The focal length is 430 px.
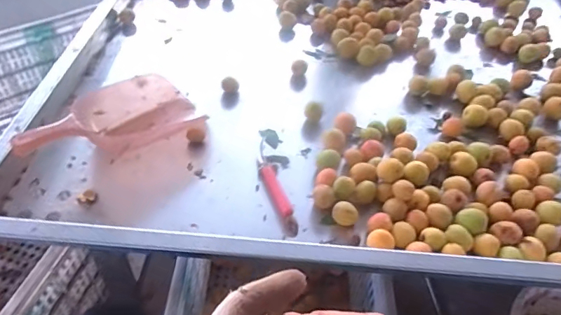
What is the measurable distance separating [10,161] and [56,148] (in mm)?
68

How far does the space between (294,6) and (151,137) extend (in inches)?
21.26

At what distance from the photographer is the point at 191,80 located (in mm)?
885

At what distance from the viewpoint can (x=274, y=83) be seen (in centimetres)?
91.5

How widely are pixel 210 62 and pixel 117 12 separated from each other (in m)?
0.25

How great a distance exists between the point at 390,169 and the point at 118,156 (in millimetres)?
439

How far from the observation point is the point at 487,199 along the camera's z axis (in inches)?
26.03

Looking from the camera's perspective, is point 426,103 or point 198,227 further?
point 426,103

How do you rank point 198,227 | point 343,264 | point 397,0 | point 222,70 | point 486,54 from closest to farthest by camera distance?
point 343,264
point 198,227
point 222,70
point 486,54
point 397,0

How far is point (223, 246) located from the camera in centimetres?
55.8

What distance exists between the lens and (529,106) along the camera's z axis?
0.83 m

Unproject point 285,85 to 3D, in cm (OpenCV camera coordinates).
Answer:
(1.1, -15.2, 91.1)

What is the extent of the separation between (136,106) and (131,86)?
0.05 meters

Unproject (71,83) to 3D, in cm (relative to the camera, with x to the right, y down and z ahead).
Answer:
(-38.2, -13.5, 79.1)

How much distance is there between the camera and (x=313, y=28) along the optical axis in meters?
1.03

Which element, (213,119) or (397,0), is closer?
(213,119)

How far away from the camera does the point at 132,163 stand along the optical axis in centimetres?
70.1

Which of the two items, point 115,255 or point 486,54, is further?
point 486,54

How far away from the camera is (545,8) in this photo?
1.16 m

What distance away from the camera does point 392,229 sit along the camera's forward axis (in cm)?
60.7

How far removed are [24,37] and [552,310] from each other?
1442mm

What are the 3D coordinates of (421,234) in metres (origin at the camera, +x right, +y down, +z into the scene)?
(0.196, 0.107, 0.605)

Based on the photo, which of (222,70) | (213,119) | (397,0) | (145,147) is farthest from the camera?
(397,0)
